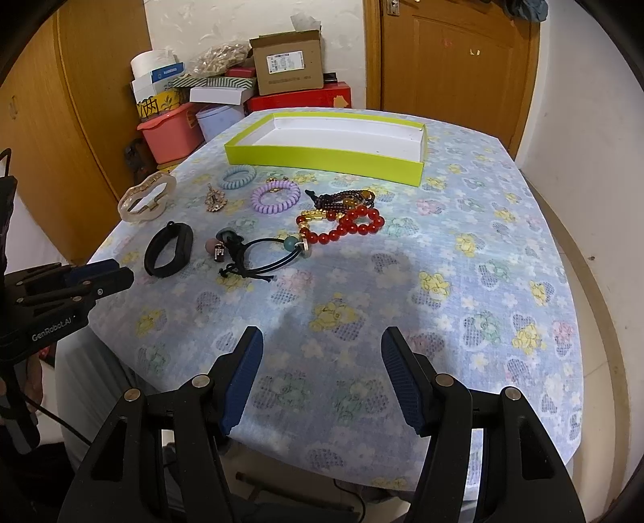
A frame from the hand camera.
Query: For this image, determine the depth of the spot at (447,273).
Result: I'd say 7.4in.
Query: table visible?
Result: Yes
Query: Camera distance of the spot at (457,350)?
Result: The spot at (457,350) sits about 5.8in away.
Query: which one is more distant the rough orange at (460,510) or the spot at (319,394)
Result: There isn't a rough orange in this view.
